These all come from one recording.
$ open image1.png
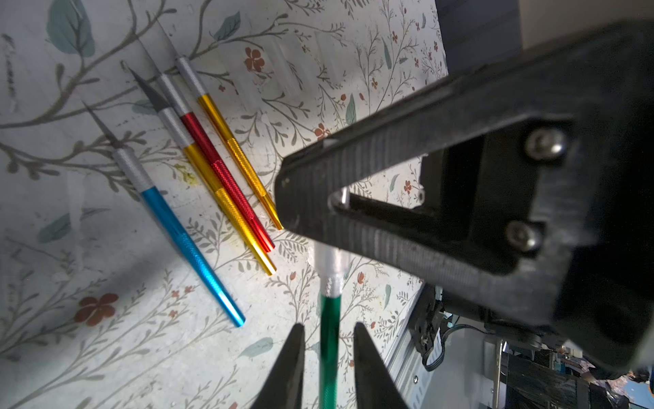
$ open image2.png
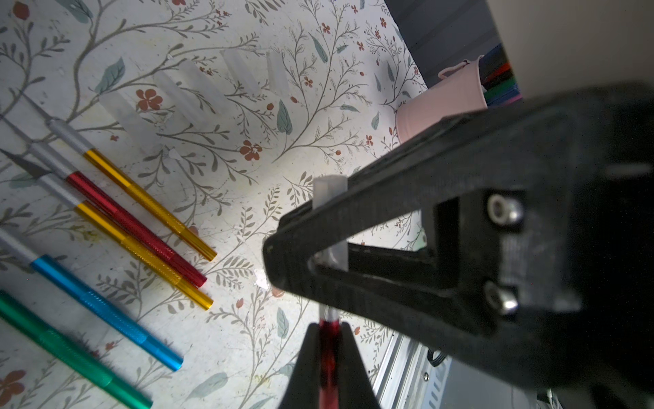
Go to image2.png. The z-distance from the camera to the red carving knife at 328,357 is eight centimetres.
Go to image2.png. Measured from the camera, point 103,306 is thirteen centimetres away.
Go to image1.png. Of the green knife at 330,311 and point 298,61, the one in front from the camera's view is the green knife at 330,311.
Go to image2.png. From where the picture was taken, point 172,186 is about sixteen centimetres away.
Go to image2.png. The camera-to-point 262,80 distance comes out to twenty-two centimetres.
